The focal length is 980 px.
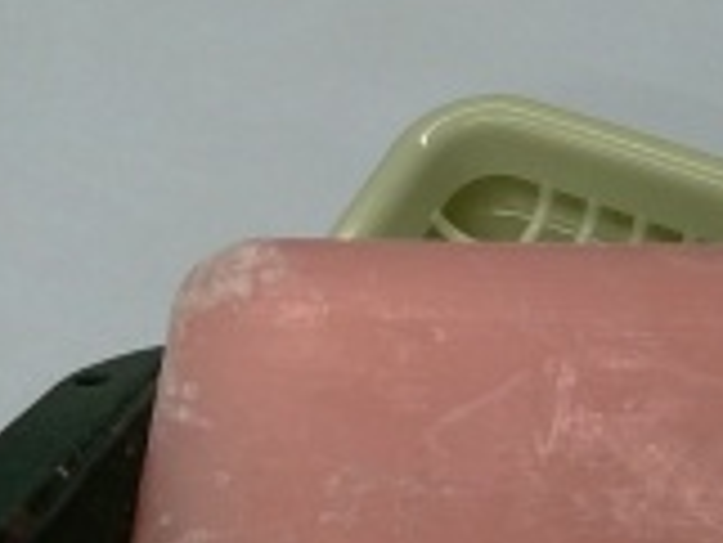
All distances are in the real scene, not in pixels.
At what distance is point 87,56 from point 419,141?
0.123 metres

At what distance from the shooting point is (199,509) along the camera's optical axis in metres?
0.072

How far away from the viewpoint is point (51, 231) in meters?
0.242

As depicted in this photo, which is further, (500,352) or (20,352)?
(20,352)

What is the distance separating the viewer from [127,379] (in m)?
0.089

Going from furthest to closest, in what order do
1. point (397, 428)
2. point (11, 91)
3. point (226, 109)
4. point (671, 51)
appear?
point (11, 91), point (226, 109), point (671, 51), point (397, 428)

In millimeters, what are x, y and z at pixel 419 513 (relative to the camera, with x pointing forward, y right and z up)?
(69, 4, -17)

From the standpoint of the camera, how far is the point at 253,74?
0.834 ft

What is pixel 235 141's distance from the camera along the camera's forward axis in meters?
0.244

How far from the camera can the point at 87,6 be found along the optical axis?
28.5 centimetres

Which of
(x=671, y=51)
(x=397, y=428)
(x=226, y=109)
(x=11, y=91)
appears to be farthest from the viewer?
(x=11, y=91)

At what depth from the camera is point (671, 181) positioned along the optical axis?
0.169 m

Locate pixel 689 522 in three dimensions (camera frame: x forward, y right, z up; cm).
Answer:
(6.5, 2.3, -1.8)

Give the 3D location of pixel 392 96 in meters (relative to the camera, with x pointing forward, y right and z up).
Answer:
(0.239, 0.009, 0.041)

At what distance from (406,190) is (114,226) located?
0.086m

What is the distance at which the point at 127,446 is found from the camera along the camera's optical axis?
0.268 ft

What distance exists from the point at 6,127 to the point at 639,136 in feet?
0.545

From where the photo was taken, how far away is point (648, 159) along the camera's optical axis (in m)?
0.171

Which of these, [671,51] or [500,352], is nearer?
[500,352]

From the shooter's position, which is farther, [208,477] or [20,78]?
[20,78]
